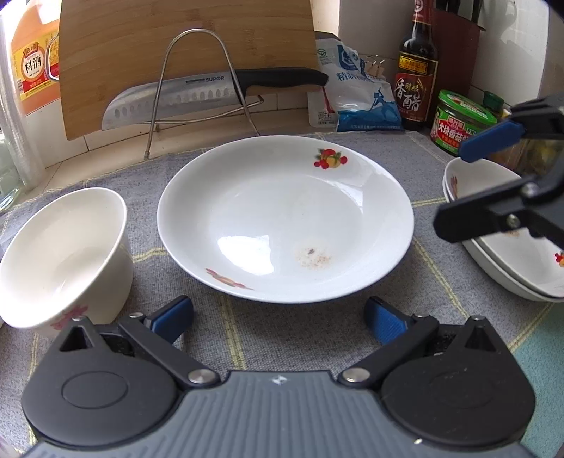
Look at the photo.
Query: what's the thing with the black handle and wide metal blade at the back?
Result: a kitchen knife
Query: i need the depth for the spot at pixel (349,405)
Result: About 1.9 inches.
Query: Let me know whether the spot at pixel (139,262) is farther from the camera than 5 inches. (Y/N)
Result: Y.
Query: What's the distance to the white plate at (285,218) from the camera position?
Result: About 8.0 inches.
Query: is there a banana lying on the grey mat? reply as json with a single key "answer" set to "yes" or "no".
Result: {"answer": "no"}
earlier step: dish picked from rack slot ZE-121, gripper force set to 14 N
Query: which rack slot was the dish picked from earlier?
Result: slot ZE-121
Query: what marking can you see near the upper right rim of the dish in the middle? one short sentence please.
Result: there's a small red and yellow fruit or flower design with green leaves.
